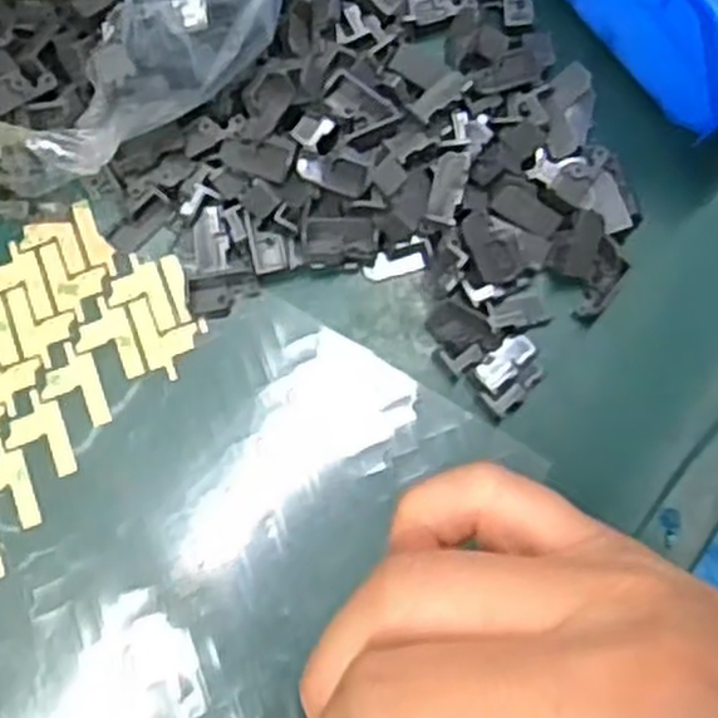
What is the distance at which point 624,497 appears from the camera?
0.290 meters

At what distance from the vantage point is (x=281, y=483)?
0.290 m

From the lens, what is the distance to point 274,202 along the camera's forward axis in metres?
0.290

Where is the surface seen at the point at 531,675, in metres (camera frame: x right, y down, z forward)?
(0.026, 0.046, 0.153)

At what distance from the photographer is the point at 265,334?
29.5 centimetres

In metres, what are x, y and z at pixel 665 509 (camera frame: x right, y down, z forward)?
(0.088, 0.042, 0.288)

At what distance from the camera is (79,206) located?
299 mm

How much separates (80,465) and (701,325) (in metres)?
0.192

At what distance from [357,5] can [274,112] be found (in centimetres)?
4.4

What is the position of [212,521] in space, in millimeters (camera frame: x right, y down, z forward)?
(-42, 46, 287)

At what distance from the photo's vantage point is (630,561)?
17.8 cm

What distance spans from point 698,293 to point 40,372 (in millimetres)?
204

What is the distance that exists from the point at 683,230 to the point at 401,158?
0.098m

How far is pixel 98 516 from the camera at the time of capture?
0.283m

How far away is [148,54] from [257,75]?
0.033m

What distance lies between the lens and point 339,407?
0.293 metres

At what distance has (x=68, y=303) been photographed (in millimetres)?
294

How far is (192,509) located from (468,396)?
0.286ft
